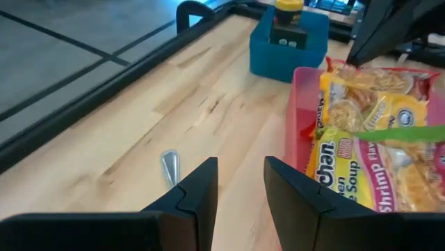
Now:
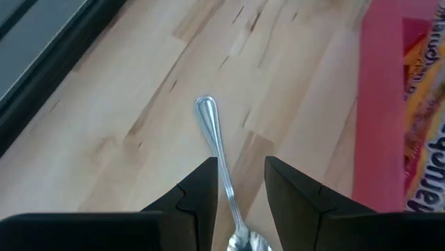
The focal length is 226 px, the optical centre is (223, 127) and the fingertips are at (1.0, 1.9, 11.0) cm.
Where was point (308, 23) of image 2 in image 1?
[251, 110]
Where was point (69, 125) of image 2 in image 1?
[54, 165]
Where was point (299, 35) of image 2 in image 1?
[244, 116]
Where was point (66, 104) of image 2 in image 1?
[56, 151]
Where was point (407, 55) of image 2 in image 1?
[310, 133]
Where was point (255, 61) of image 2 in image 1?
[211, 130]
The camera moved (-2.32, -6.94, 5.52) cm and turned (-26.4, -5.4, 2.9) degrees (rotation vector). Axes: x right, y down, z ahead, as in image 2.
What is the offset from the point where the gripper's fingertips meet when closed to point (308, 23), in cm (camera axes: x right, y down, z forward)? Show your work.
Match in image 1: (251, 110)
Lens distortion: small
With the camera's turn undone = (251, 110) rotated by (26.4, 5.4, -2.9) degrees = (276, -11)
Disparity in y = -11 - 23 = -34 px
Pixels from centre = -11 - 127 = -138 px
Depth = (focal length * move down - pixels from centre * move ahead) / disparity = (226 * (-6.94) - (-138) * 5.52) / (-34) = (-1568.44 - (-761.76)) / (-34) = -806.68 / (-34) = 23.7 cm
Right of the camera: about 9.0 cm
Down from the camera: about -11.1 cm
From the fingertips = (right, down, depth) - fingertips = (9.0, -11.1, 23.7) - (1.0, 1.9, 11.0) = (8.0, -13.0, 12.7) cm
If I closed now, would that point be between the fingertips? no
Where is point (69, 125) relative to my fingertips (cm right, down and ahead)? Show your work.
Match in image 1: (54, 165)
Lens distortion: small
With the camera's turn undone = (54, 165) rotated by (26.4, 5.4, -2.9) degrees = (81, 67)
Disparity in y = 67 - 125 = -58 px
Pixels from centre = 67 - 127 = -60 px
Depth = (focal length * move down - pixels from centre * move ahead) / disparity = (226 * (-6.94) - (-60) * 5.52) / (-58) = (-1568.44 - (-331.2)) / (-58) = -1237.24 / (-58) = 21.3 cm
Right of the camera: about -14.7 cm
Down from the camera: about -0.3 cm
From the fingertips = (right, down, depth) - fingertips = (-14.7, -0.3, 21.3) - (1.0, 1.9, 11.0) = (-15.7, -2.2, 10.3) cm
If I closed now, would that point be between the fingertips? no
